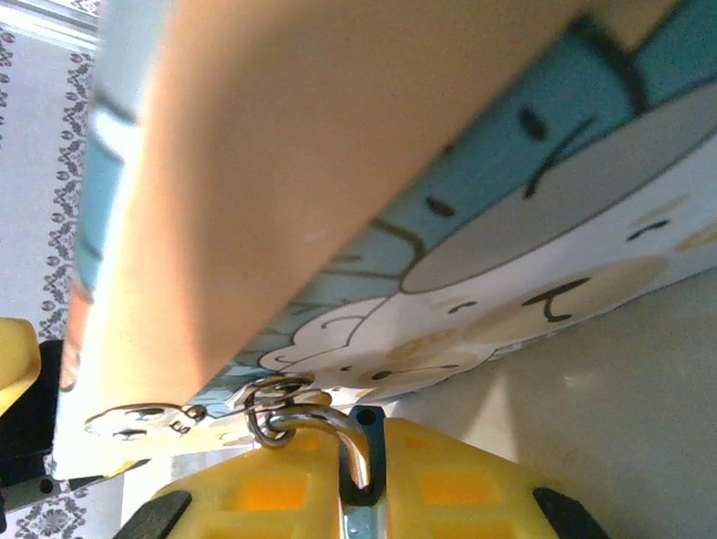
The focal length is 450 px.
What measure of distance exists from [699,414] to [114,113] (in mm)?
76

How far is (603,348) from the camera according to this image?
7.1cm

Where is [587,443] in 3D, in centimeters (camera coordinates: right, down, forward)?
(3.8, 2.9, 7.2)

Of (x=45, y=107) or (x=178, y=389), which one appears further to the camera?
(x=45, y=107)

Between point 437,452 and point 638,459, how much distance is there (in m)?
0.030

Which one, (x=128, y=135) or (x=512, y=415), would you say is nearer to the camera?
(x=128, y=135)

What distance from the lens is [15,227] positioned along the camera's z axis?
0.572 metres

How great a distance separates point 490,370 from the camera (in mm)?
90

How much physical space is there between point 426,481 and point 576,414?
2.8 centimetres

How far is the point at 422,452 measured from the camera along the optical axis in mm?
75

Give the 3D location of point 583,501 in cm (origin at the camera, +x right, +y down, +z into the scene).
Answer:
(3.7, 3.8, 7.2)

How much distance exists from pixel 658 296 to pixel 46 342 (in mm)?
214

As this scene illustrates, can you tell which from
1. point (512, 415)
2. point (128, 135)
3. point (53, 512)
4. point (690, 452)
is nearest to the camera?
point (128, 135)

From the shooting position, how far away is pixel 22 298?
564 mm

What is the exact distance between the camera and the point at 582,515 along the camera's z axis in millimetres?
57

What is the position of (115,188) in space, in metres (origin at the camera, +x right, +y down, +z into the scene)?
(-0.019, -0.006, 0.035)

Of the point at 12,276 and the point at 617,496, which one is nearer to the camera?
the point at 617,496

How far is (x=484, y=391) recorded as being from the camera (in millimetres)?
91

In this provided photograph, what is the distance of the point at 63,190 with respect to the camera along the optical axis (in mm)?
609

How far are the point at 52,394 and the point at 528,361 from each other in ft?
0.637

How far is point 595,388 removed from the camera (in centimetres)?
7.2

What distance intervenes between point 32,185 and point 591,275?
716mm

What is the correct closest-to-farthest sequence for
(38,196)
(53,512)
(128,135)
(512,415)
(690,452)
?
(128,135) → (690,452) → (512,415) → (53,512) → (38,196)
